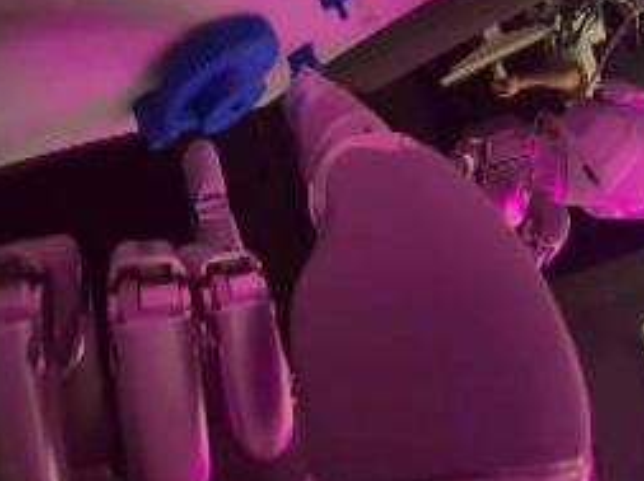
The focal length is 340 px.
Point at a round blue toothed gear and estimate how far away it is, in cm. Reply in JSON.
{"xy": [222, 67], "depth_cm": 14.1}
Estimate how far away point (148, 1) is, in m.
0.096
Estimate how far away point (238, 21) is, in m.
0.138
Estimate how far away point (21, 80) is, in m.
0.090
